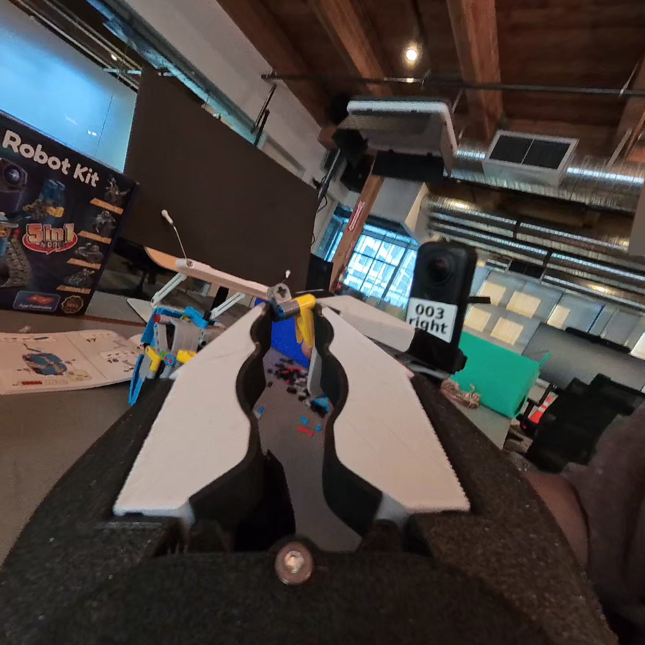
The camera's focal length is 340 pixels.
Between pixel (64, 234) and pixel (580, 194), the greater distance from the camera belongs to pixel (580, 194).
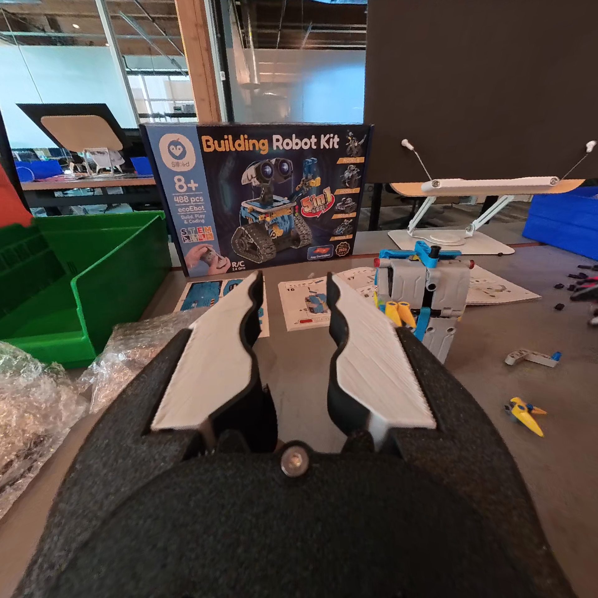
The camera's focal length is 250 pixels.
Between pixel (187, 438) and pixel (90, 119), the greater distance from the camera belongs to pixel (90, 119).
